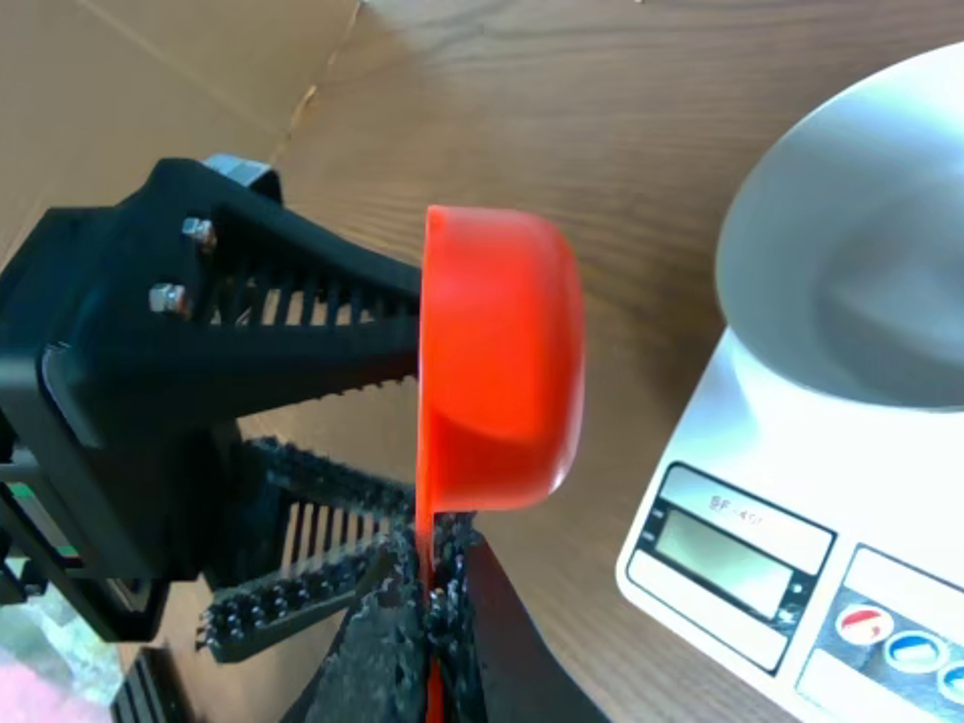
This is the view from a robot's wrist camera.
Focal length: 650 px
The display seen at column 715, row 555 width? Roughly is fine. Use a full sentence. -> A gripper closing on the display seen at column 715, row 555 needs an opening of about 2 cm.
